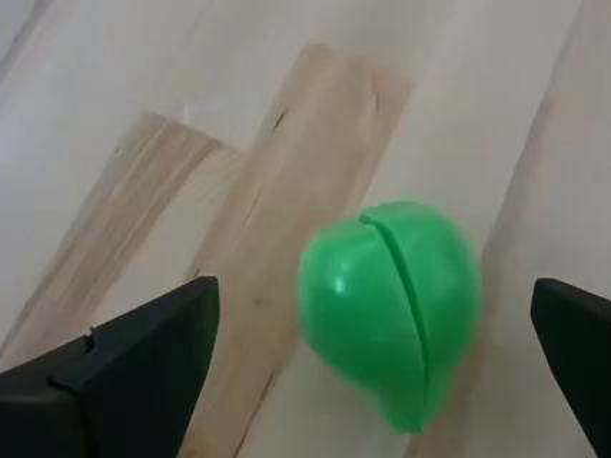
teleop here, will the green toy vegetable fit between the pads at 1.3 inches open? no
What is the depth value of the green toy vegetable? ~4.4 inches
